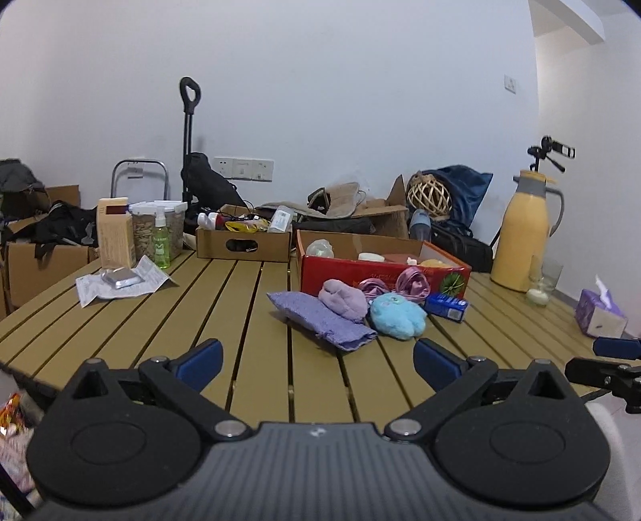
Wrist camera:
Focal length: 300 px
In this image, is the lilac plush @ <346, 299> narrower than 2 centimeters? no
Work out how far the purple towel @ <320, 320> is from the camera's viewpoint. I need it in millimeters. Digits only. 359
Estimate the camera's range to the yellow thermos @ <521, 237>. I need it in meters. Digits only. 0.608
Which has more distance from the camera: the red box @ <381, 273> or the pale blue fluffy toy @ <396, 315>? red box
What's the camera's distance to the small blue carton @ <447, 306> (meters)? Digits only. 0.459
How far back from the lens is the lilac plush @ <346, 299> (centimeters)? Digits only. 39.0
